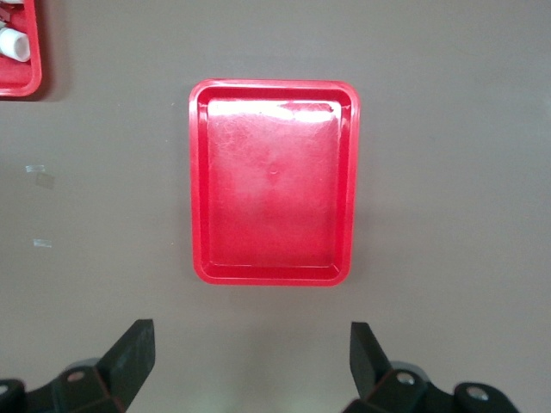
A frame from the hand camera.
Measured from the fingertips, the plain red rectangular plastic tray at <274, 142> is 42.1 cm away.
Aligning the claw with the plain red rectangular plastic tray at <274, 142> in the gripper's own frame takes 0.9 cm to the right and 12.2 cm up.
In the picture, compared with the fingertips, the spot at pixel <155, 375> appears lower.
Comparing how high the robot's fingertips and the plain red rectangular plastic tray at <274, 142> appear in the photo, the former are lower.
